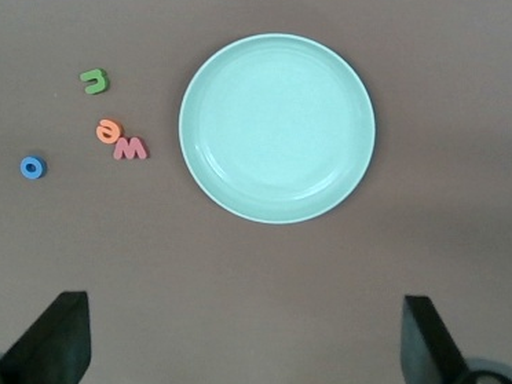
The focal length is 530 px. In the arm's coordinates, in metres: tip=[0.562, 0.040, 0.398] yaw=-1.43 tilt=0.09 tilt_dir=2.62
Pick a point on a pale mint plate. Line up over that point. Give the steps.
Pale mint plate: at (277, 114)
Where the gripper would land: (293, 98)
Error right in the image ≈ -0.017 m
Error up in the image ≈ -0.017 m
Image right, in the arm's axes = (cos(yaw), sin(yaw)) = (cos(-1.43), sin(-1.43)) = (0.140, -0.990)
Image up, in the arm's axes = (-sin(yaw), cos(yaw)) = (0.990, 0.140)
Move = error right * image right + error up * image up = -0.017 * (0.140, -0.990) + (-0.017) * (0.990, 0.140) = (-0.019, 0.014) m
New position = tip + move = (0.562, 0.040) + (-0.019, 0.014) = (0.543, 0.054) m
Length of the move = sqrt((-0.019)^2 + 0.014^2) = 0.024 m
Lined up to begin with (within 0.02 m)? 0.024 >= 0.02, so no
